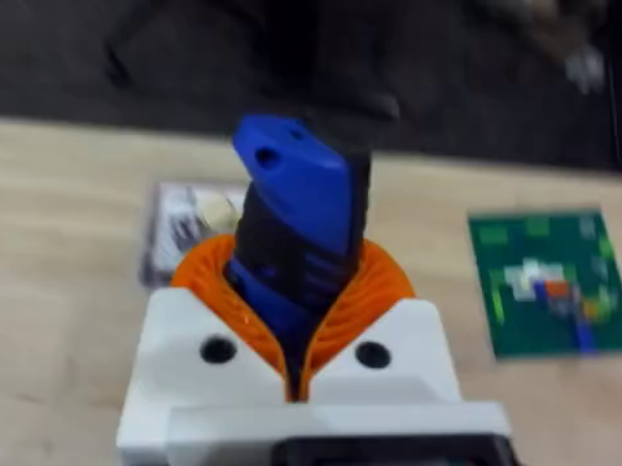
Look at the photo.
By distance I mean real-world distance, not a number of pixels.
Q: how far the point at [496, 70] from the point at [459, 77]
Write numbers in words.
A: Fifteen centimetres.
Q: what is distance of the point at [496, 70] to the camera
Write numbers in words.
A: One hundred seventy-nine centimetres.
Q: Camera distance of the point at [550, 378]? Write numbers in words.
A: Fifty-four centimetres.
Q: How far back from the lens is the point at [147, 62]? Write numbers in words.
A: One hundred sixty-eight centimetres.
Q: What is the distance between the point at [147, 62] and the point at [572, 40], measured point to point? Write numbers in words.
A: One hundred fifty-nine centimetres.
Q: Depth to the point at [459, 77], please. Write numbers in words.
A: One hundred seventy-seven centimetres.
Q: The point at [331, 66] vs the point at [110, 365]: is the first one nearer the camera? Write 1 for yes and 0 for no.
A: 0
